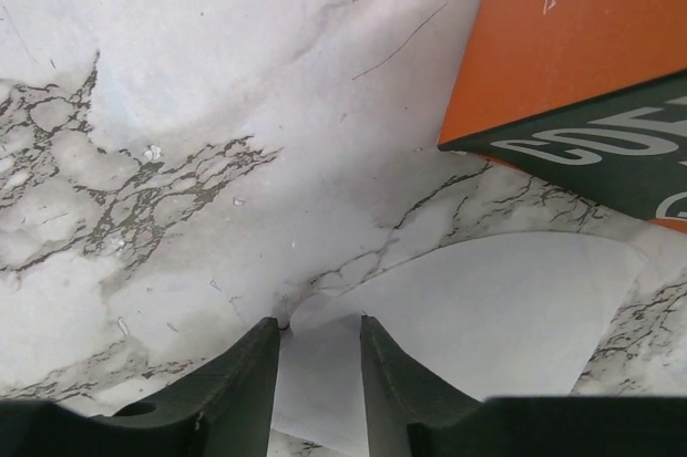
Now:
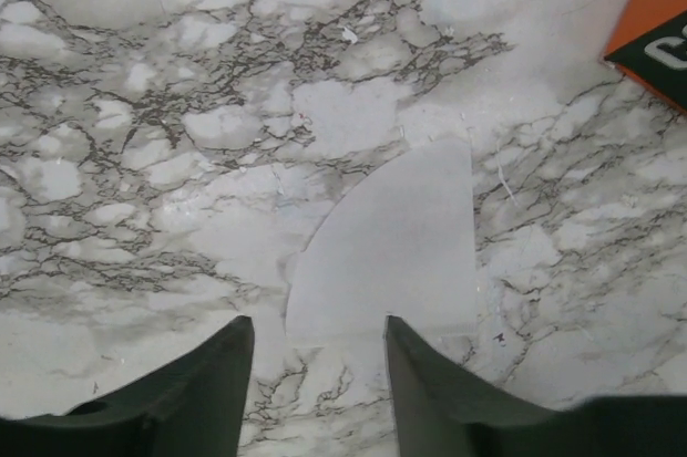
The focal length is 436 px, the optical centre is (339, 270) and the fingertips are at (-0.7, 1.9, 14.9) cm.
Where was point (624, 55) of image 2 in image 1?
[473, 146]
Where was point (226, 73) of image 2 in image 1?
out of view
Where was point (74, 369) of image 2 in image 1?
out of view
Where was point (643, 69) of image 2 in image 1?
[513, 158]
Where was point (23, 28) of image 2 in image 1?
out of view
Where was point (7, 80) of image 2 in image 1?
out of view
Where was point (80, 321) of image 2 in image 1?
out of view
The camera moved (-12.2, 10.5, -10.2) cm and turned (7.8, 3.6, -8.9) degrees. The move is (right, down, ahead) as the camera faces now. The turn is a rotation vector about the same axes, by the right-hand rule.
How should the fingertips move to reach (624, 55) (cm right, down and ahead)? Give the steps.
Match in image 1: (473, 146)
Lens distortion: small
With the camera's turn undone = (473, 146) rotated by (-7.8, -3.6, 8.9) degrees = (453, 228)
Shift in y = 228 - 55 = 173 px
Pixels from centre = 228 - 270 = -42 px
Depth = (focal length * move down - pixels from centre * move ahead) / shift = (436 * 10.5 - (-42) * (-10.2)) / 173 = (4578 - 428.4) / 173 = 4149.6 / 173 = 24.0 cm
Right of the camera ≈ 15.9 cm
Down from the camera ≈ -12.0 cm
From the fingertips = (right, down, depth) - fingertips = (15.9, -12.0, 24.0) - (-0.7, 1.9, 14.9) = (16.6, -13.9, 9.1) cm
Would closing now pinch that exact spot? no
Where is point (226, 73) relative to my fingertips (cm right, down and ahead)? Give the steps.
Match in image 1: out of view, so can't triangulate
Estimated depth ≈ 22.8 cm
Right of the camera = (x - centre x) * depth / focal length = (226 - 339) * 22.8 / 436 = -5.9 cm
Down from the camera = (y - centre y) * depth / focal length = (73 - 270) * 22.8 / 436 = -10.3 cm
From the fingertips = (right, down, depth) - fingertips = (-5.9, -10.3, 22.8) - (-0.7, 1.9, 14.9) = (-5.2, -12.2, 7.9) cm
Would closing now pinch that exact spot? no
